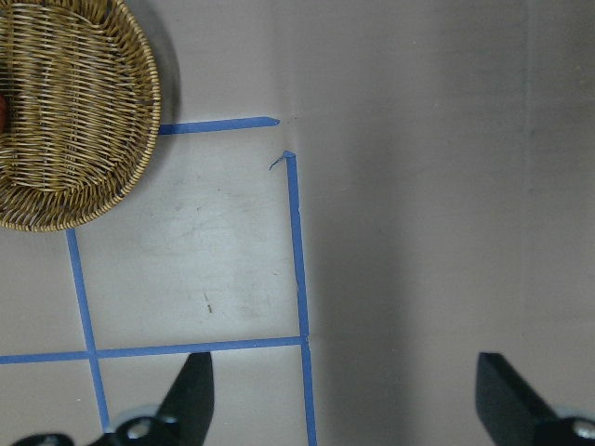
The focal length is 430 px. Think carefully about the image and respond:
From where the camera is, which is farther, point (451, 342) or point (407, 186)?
point (451, 342)

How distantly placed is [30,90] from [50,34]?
57mm

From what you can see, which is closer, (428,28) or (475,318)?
(428,28)

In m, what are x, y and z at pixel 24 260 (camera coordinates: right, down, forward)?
(-0.294, 0.041, 0.455)

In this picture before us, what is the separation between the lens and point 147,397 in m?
0.48

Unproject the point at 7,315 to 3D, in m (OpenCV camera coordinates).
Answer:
(-0.320, 0.102, 0.467)

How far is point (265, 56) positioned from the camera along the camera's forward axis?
41.7 cm

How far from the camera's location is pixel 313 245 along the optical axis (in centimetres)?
45.1

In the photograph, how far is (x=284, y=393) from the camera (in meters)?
0.48

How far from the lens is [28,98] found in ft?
1.37

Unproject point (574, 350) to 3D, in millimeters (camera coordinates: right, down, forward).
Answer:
(300, 142, 472)

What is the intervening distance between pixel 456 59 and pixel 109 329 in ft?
1.50

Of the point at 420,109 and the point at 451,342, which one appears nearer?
the point at 420,109

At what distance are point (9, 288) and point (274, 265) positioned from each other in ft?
0.94

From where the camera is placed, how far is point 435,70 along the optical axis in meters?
0.42

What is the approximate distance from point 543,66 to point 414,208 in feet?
0.60

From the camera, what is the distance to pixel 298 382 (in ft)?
1.57

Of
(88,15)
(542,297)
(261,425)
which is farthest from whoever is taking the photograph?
(261,425)

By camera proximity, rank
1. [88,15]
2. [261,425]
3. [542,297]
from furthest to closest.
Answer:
[261,425]
[542,297]
[88,15]

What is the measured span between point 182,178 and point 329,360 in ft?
0.82

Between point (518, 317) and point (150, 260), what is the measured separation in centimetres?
39.9

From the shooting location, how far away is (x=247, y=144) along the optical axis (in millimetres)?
432

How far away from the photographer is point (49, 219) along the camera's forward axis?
0.41 metres
